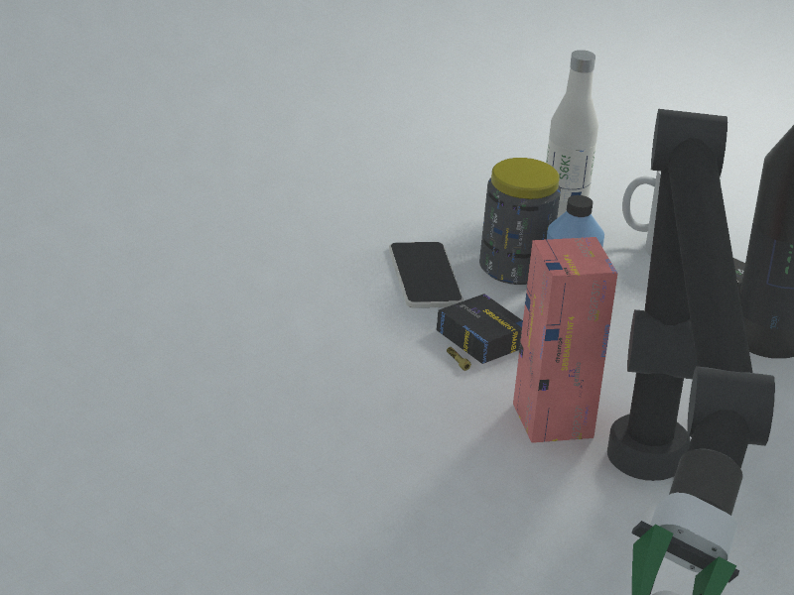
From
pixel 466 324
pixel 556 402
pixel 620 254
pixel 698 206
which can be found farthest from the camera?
pixel 620 254

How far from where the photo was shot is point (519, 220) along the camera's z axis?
2584 mm

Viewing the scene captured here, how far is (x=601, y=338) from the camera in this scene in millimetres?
2299

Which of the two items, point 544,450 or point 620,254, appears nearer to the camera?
point 544,450

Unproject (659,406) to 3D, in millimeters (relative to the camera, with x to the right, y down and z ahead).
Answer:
(276, 114, 2276)

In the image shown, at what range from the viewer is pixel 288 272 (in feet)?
8.607

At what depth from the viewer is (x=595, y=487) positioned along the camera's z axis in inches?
90.23

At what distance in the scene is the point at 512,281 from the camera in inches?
103.46

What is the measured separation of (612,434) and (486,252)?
0.391 m

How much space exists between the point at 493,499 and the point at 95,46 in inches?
45.92

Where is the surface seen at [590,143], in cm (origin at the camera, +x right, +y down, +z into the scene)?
(24.1, -19.3, 270.5)

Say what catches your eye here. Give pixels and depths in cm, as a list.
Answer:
- box (480, 327): 249.1 cm

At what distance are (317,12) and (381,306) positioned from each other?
0.843 metres

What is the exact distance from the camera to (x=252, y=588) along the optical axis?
2.109 m

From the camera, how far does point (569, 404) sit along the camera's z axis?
2336 millimetres

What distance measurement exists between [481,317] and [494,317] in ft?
0.050

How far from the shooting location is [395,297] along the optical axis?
259.0 centimetres

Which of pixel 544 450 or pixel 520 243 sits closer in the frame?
pixel 544 450
